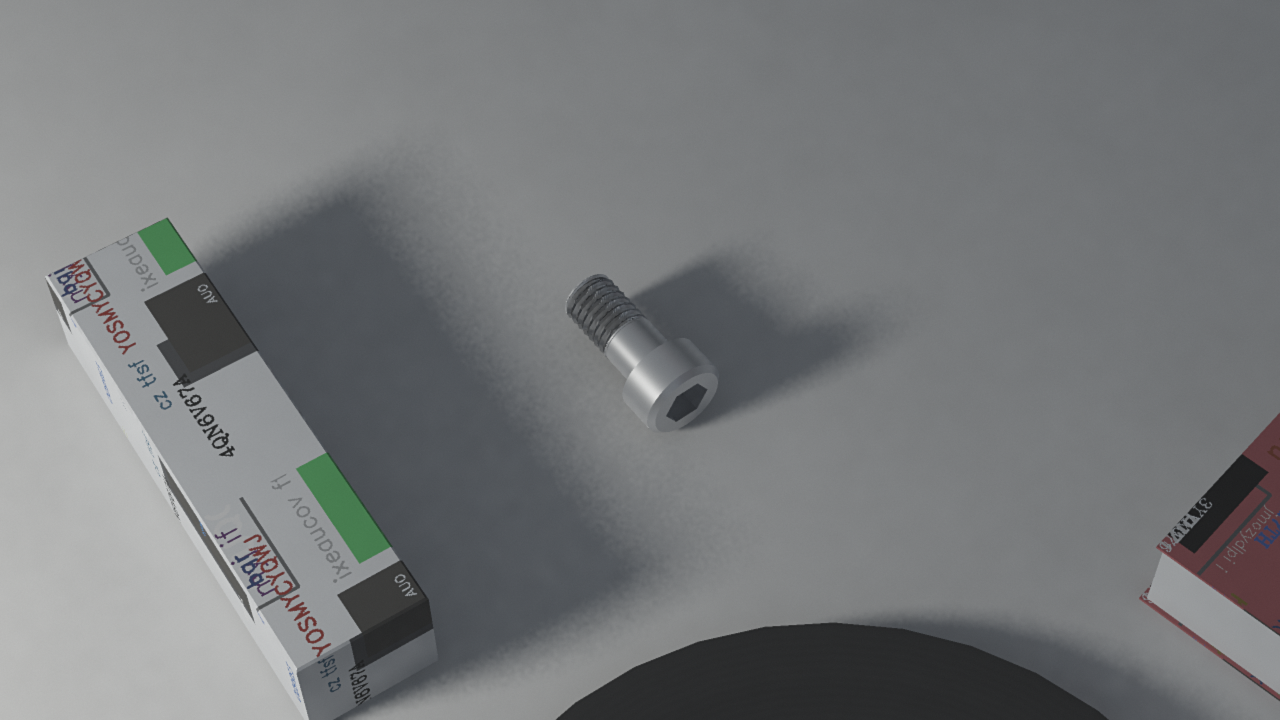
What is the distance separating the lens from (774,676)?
76.0 centimetres

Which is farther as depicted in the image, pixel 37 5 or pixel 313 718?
pixel 37 5

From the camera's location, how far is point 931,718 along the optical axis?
0.753m

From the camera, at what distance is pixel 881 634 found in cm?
76.6

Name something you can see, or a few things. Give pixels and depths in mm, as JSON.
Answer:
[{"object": "box", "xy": [244, 473], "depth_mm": 770}]

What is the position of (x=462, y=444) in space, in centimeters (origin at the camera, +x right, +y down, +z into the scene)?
(-6.1, 2.9, 82.5)

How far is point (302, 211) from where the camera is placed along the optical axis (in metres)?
0.884

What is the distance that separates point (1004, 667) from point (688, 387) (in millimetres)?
142

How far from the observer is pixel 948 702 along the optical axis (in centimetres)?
75.5

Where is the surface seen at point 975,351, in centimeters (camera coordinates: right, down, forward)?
(11.8, -0.3, 84.6)

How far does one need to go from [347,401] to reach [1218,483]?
297 millimetres

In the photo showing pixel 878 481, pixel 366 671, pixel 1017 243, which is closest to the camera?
pixel 366 671

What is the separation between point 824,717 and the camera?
2.473 ft

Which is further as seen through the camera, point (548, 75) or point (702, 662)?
point (548, 75)

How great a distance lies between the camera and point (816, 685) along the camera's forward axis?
0.758m

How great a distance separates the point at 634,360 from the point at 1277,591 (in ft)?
0.736

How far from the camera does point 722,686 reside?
0.758m

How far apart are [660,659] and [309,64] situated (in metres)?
0.298
